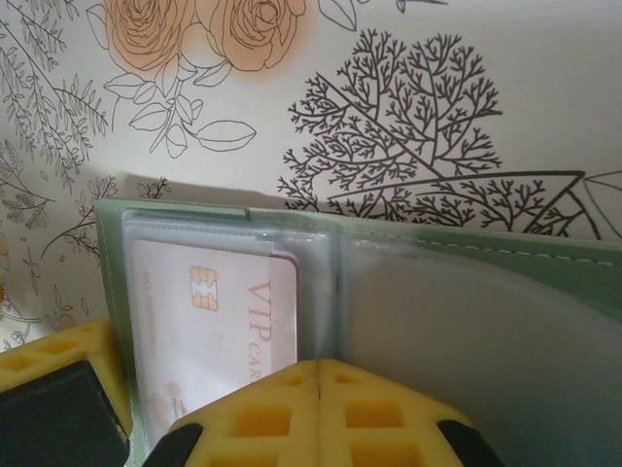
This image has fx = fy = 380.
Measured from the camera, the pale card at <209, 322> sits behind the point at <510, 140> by 3.7 centimeters.
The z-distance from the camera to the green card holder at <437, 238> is 7.8 centimeters.
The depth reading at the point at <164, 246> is 11.1 centimeters.
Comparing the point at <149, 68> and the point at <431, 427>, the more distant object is the point at <149, 68>.
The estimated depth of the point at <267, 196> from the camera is 9.9 centimeters.
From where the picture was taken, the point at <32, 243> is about 16.3 centimeters away.
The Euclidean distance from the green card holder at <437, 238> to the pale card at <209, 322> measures 6.7 centimeters.
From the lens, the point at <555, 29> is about 6.5 centimeters away.
